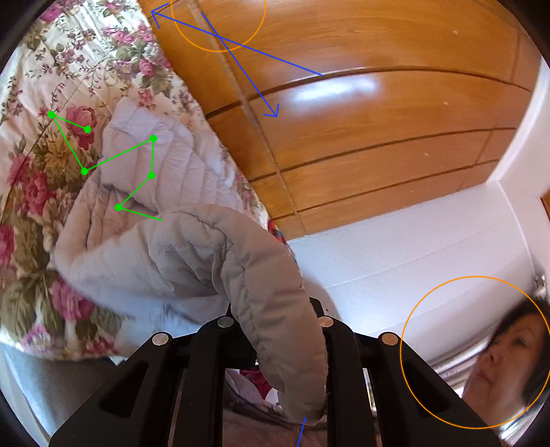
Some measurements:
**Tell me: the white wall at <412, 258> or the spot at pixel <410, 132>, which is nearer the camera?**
the spot at pixel <410, 132>

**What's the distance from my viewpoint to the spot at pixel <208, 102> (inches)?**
21.5 inches

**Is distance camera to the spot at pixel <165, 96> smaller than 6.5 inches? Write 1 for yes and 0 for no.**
0

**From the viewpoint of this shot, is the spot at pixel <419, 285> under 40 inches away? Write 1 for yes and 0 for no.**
0

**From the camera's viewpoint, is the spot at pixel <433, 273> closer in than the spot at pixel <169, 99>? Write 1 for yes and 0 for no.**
0

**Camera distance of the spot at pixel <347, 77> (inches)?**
20.6 inches

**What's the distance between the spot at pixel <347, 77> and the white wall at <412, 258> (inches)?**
50.4 inches

